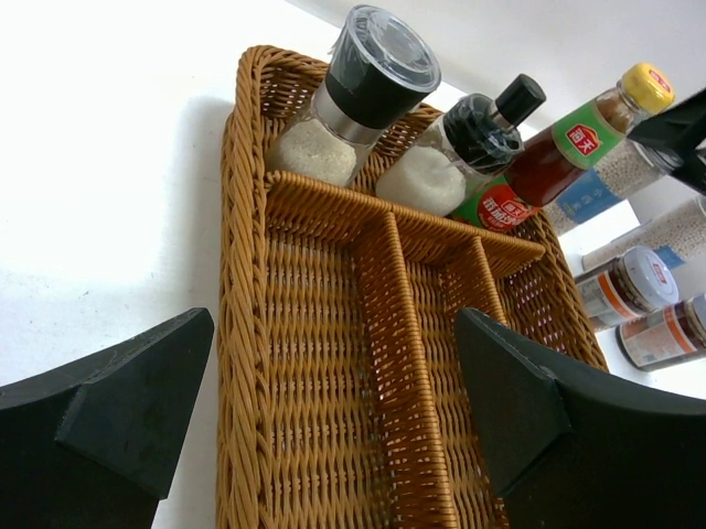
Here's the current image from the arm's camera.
[INFO] measured depth of the spot at <241, 471>: 6.8 inches.
[INFO] sensor-to-spot at <267, 370> distance: 7.7 inches.
[INFO] Distance (the spot at <342, 121>, the spot at <267, 370>): 5.9 inches.
[INFO] distance camera to the spot at <125, 223>: 10.1 inches.
[INFO] dist the spot at <125, 223> to the spot at <515, 73>: 22.8 inches.
[INFO] range to the spot at <342, 121>: 10.0 inches.
[INFO] estimated depth of the spot at <46, 514>: 2.9 inches.
